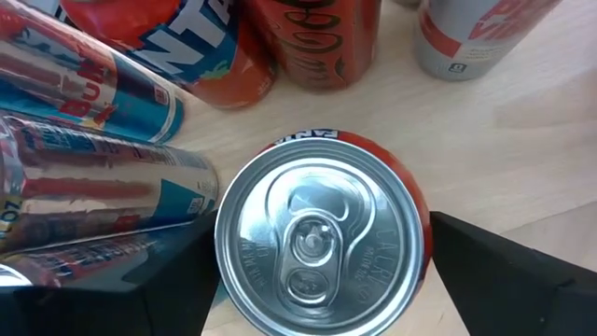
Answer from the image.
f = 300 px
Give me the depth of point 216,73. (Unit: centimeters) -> 15.1
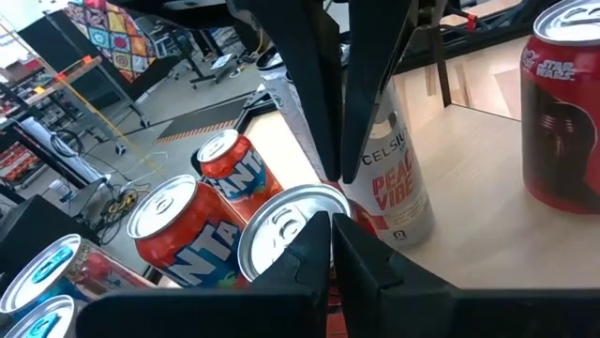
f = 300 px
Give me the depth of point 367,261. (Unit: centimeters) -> 6.9
